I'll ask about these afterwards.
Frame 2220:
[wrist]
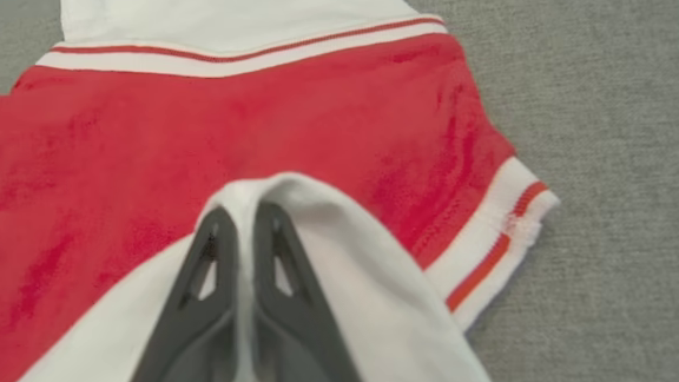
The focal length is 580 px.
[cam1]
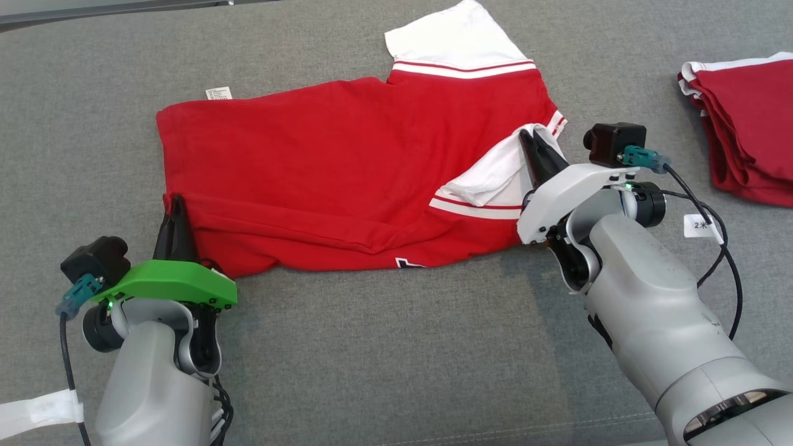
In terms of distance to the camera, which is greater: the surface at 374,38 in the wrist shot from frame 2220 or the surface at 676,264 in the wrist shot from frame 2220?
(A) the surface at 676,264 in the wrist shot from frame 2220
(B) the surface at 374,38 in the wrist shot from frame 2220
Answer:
B
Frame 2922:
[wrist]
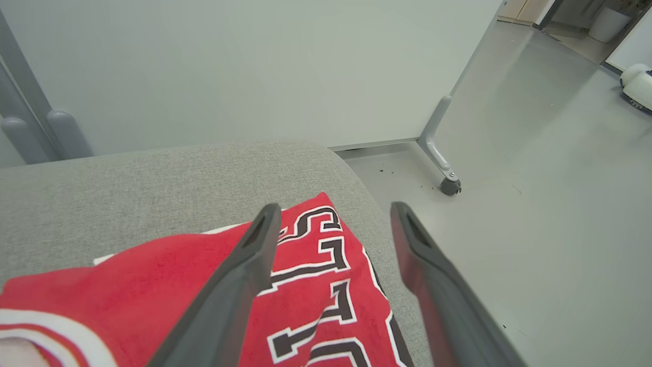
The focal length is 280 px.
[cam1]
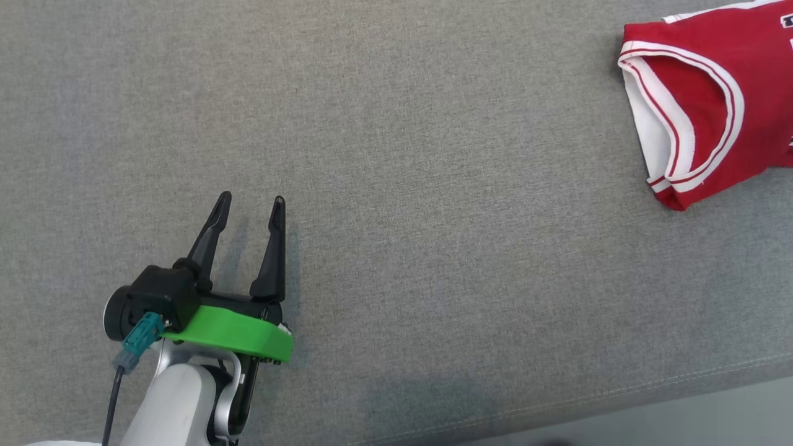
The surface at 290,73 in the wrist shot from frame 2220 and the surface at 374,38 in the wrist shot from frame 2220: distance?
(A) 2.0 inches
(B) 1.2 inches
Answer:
B
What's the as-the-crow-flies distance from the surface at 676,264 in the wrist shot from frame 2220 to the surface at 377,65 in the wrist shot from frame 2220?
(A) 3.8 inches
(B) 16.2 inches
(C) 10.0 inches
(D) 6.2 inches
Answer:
A
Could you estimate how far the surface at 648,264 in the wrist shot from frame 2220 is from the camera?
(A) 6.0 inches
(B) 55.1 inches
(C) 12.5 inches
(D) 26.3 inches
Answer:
A
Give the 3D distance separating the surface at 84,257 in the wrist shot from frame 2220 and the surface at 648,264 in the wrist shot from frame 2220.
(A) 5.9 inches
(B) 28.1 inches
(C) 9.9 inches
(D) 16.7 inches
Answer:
A
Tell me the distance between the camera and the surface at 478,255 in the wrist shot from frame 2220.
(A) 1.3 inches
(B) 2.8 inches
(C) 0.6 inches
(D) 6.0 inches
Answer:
D
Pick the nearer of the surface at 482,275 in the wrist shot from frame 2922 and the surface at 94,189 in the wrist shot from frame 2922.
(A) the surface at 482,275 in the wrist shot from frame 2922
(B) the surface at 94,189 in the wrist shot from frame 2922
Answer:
B
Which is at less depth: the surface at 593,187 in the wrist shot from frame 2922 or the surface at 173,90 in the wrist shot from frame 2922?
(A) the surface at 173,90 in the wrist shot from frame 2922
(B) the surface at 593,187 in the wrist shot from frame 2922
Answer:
A
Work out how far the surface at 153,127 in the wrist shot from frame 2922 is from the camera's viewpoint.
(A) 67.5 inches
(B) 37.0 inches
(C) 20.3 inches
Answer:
C
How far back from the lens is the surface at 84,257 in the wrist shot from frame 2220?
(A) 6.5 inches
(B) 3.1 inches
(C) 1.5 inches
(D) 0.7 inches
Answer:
A
